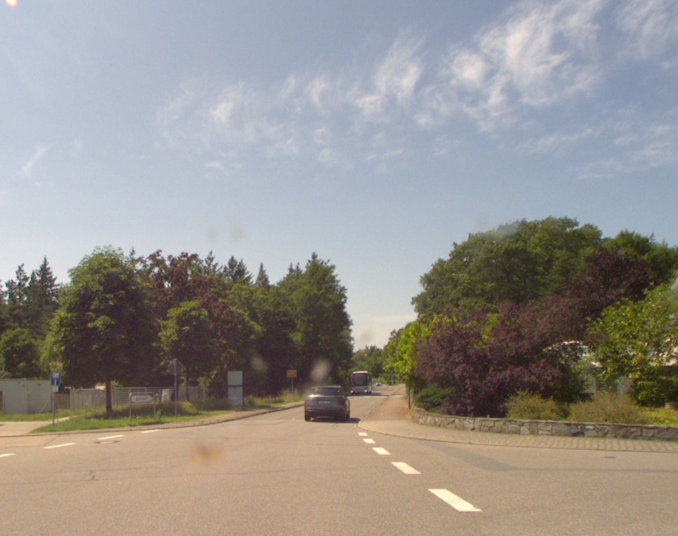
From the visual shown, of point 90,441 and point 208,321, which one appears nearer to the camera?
point 90,441

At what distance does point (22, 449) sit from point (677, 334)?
21.7 m

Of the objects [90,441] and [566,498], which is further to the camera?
[90,441]

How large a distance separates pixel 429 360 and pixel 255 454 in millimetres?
13162

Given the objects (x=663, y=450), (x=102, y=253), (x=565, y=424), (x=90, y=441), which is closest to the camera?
(x=663, y=450)

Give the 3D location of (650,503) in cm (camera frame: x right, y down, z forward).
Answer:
(352, 278, 787)

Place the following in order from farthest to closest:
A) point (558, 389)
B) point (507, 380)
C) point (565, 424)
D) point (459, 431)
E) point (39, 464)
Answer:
point (558, 389)
point (507, 380)
point (459, 431)
point (565, 424)
point (39, 464)

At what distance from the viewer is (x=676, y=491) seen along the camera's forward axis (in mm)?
8851

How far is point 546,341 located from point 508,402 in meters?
2.28

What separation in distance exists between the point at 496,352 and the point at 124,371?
1819 centimetres

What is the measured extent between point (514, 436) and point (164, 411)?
19212 mm

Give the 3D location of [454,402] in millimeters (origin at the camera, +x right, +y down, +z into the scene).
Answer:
(3864, 4831, 22952)

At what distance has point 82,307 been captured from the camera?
3130 cm

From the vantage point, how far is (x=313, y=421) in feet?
84.2

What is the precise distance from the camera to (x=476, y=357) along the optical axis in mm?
23016

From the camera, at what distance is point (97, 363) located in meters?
30.8

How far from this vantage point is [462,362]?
76.8 ft

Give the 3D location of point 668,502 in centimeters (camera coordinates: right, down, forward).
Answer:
(375, 280, 798)

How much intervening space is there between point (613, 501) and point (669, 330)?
1890cm

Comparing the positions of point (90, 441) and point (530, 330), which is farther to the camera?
point (530, 330)

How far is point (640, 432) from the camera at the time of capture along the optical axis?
16.8 meters

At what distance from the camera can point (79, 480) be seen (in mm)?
8721

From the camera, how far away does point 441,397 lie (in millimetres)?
27464
